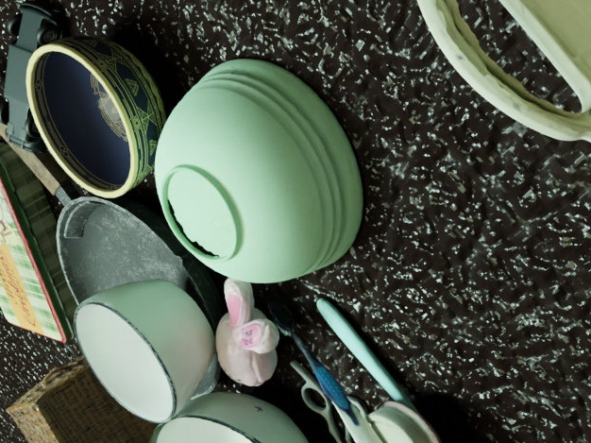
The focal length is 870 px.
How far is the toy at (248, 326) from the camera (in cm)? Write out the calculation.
Opposite edges: (250, 284), (239, 384)
True size ~ 7.7 cm
Size in the image = sqrt((250 - 239)**2 + (384 - 284)**2) = 101 px
Depth = focal length * true size / size in the image = 870 * 7.7 / 101 = 66.3 cm
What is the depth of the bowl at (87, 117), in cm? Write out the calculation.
Opposite edges: (95, 38), (96, 196)
True size ~ 11.3 cm
Size in the image = sqrt((96 - 95)**2 + (196 - 38)**2) = 158 px
Depth = focal length * true size / size in the image = 870 * 11.3 / 158 = 62.2 cm
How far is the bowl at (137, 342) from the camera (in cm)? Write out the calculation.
Opposite edges: (93, 294), (171, 418)
True size ~ 11.7 cm
Size in the image = sqrt((171 - 93)**2 + (418 - 294)**2) = 146 px
Depth = focal length * true size / size in the image = 870 * 11.7 / 146 = 69.7 cm
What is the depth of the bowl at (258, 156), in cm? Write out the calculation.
Opposite edges: (258, 59), (258, 283)
True size ~ 14.5 cm
Size in the image = 283 - 59 = 224 px
Depth = focal length * true size / size in the image = 870 * 14.5 / 224 = 56.3 cm
